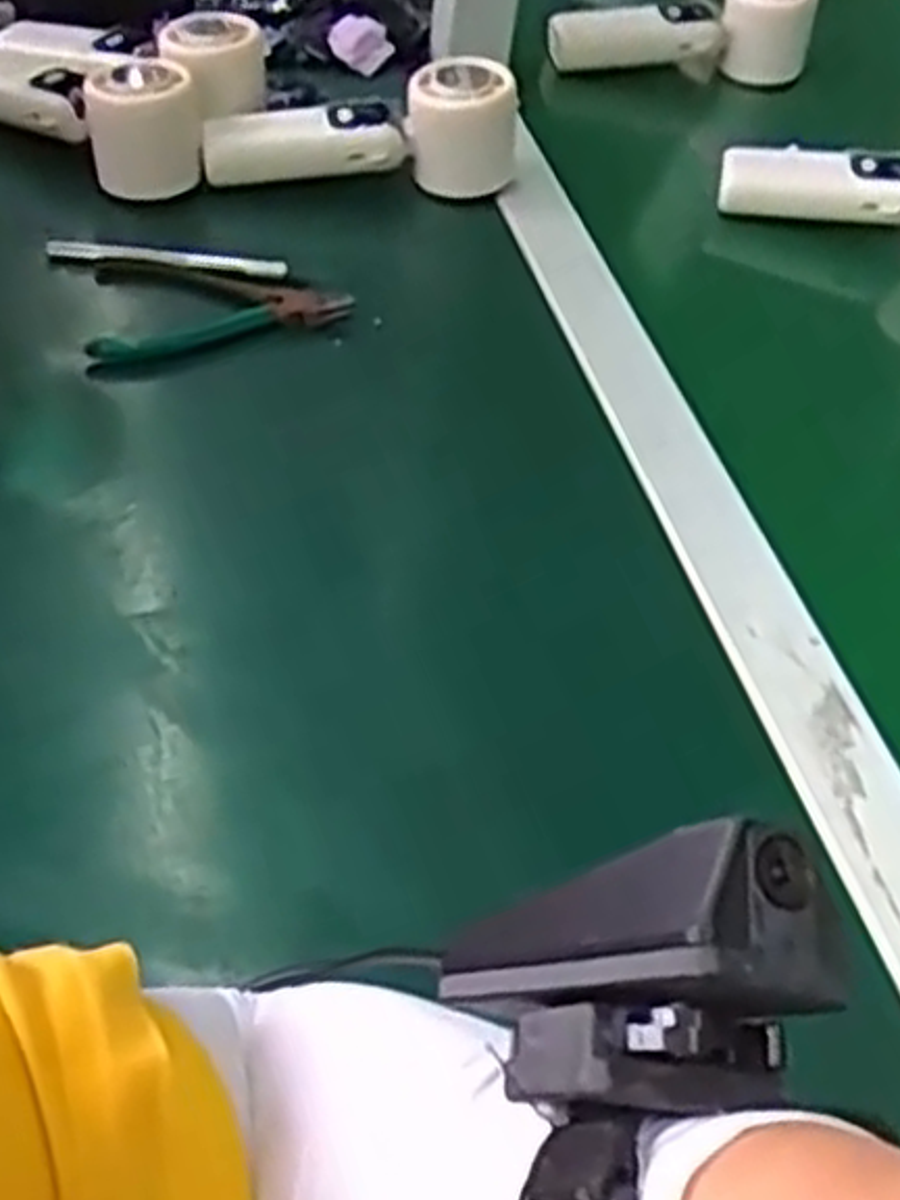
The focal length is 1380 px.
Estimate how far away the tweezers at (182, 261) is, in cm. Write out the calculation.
Opposite edges: (46, 250), (289, 271)
True size across the view ≈ 12.2 cm
Size in pixels = √((289 − 46)² + (271 − 250)²) = 244 px
Distance from the camera = focal length × true size / size in pixels = 1380 × 12.2 / 244 = 69.0 cm
